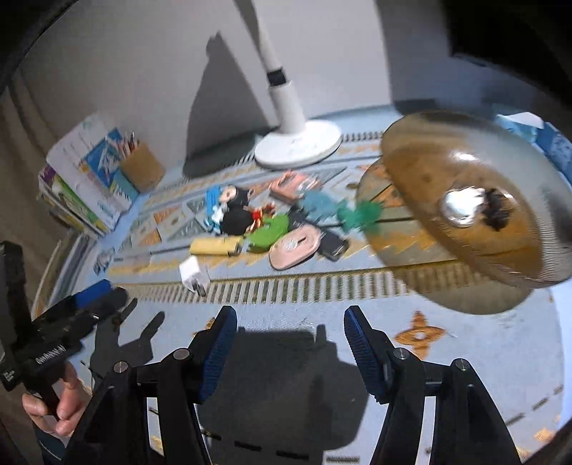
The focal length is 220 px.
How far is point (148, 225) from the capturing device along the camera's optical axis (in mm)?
382

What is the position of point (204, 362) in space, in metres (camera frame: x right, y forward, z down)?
(-0.031, 0.070, 0.040)

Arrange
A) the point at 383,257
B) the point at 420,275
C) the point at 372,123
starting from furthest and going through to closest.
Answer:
the point at 372,123 > the point at 383,257 > the point at 420,275

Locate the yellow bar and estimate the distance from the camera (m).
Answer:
[214, 246], 0.263 m

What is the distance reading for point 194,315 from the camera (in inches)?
8.95

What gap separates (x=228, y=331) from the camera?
0.330 feet

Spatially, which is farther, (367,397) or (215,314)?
(215,314)

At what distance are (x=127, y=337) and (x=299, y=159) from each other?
0.368 m

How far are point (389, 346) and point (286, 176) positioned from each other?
254 mm

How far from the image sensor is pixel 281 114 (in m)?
0.332

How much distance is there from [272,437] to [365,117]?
51.3 cm

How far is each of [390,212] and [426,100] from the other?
0.330 m

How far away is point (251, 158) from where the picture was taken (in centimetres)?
39.1

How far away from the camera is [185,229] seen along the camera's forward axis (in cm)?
32.5

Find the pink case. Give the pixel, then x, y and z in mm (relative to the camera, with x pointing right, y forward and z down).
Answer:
(294,247), at (6, 217, -6)

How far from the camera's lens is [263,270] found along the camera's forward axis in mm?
234

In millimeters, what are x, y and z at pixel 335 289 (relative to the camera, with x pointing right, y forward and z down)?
(44, 198, 33)

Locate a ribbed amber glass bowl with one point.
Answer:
[429,173]

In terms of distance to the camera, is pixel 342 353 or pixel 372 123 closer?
pixel 342 353

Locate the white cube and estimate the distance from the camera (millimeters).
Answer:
(193,272), 227 millimeters

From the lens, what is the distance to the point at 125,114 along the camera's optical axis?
1.207 ft
